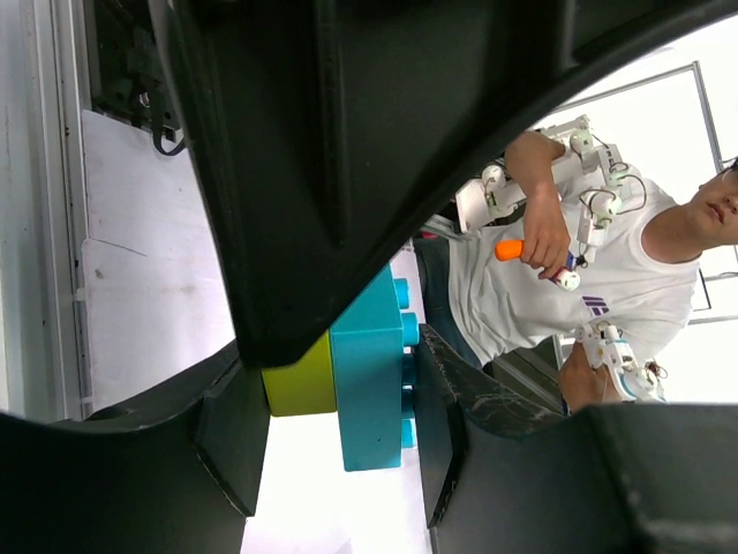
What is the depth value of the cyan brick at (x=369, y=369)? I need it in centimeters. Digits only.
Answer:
12.3
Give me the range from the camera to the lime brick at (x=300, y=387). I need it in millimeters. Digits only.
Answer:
125
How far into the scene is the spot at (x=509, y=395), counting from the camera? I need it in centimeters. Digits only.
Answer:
8.6
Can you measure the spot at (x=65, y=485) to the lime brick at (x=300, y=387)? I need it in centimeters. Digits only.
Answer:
7.9
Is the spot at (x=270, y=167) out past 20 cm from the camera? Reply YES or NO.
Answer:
NO
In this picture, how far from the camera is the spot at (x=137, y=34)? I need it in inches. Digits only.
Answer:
13.2
